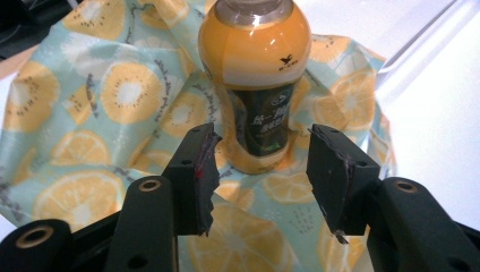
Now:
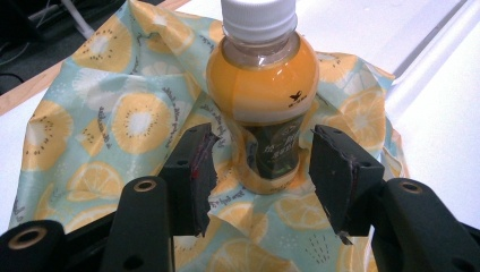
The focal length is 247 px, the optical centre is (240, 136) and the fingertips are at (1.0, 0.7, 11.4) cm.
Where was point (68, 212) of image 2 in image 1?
[50, 175]
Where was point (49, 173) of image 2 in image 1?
[32, 137]
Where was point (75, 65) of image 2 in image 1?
[65, 29]
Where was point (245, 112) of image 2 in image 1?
[235, 75]
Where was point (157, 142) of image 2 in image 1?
[147, 114]
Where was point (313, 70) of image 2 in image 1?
[305, 36]
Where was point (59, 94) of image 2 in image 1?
[46, 56]
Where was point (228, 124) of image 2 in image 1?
[217, 91]
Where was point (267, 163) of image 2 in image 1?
[256, 138]
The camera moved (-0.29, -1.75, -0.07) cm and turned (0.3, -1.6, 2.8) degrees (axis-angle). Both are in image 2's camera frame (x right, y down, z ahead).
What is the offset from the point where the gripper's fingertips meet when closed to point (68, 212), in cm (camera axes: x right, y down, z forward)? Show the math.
In image 1: (50, 175)
Lens distortion: small
With the camera's turn undone = (50, 175) rotated by (-0.3, 1.6, -2.8) degrees = (63, 184)
Shift in y = 184 - 212 = -28 px
Pixels from centre = 184 - 136 = 48 px
Depth = (focal length · move down - pixels from centre · move ahead) / shift = (247 · (-1.75) - 48 · (-0.07)) / (-28) = (-432.25 - (-3.36)) / (-28) = -428.89 / (-28) = 15.3 cm
Right of the camera ≈ -10.8 cm
Down from the camera ≈ 4.8 cm
Offset = (right, down, depth) - fingertips = (-10.8, 4.8, 15.3) - (1.0, 0.7, 11.4) = (-11.8, 4.1, 3.9) cm
Between the fingers? no
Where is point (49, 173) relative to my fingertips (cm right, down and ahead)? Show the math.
In image 1: (32, 137)
Lens distortion: small
With the camera's turn undone = (32, 137) rotated by (-0.3, 1.6, -2.8) degrees = (44, 148)
Shift in y = 148 - 173 = -25 px
Pixels from centre = 148 - 136 = 12 px
Depth = (focal length · move down - pixels from centre · move ahead) / shift = (247 · (-1.75) - 12 · (-0.07)) / (-25) = (-432.25 - (-0.84)) / (-25) = -431.41 / (-25) = 17.3 cm
Right of the camera ≈ -13.6 cm
Down from the camera ≈ 2.7 cm
Offset = (right, down, depth) - fingertips = (-13.6, 2.7, 17.3) - (1.0, 0.7, 11.4) = (-14.6, 2.0, 5.9) cm
Between the fingers? no
